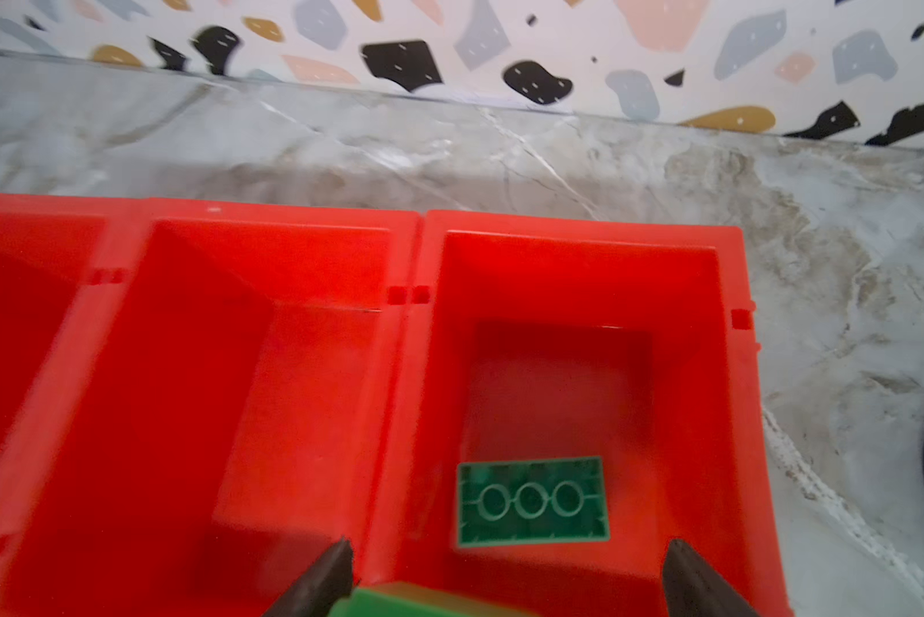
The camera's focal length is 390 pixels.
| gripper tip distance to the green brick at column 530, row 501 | 7.3 centimetres |
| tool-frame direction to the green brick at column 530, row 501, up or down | down |
